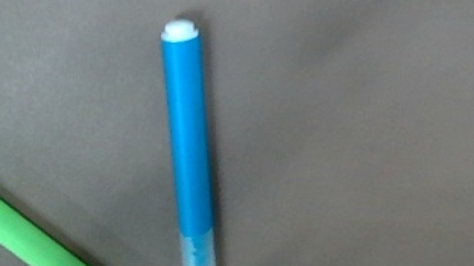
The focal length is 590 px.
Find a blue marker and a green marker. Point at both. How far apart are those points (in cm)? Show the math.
Blue marker: pixel (190, 154), depth ≈ 25.7 cm
Green marker: pixel (56, 265), depth ≈ 27.5 cm
Difference in the image plane ≈ 8.5 cm
Depth difference = 27.5 - 25.7 = 1.8 cm
Total distance = √(difference in the image plane² + depth difference²) = √(8.5² + 1.8²) = 8.7 cm
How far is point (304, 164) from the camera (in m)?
0.274
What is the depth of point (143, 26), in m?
0.252
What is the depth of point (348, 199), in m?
0.280
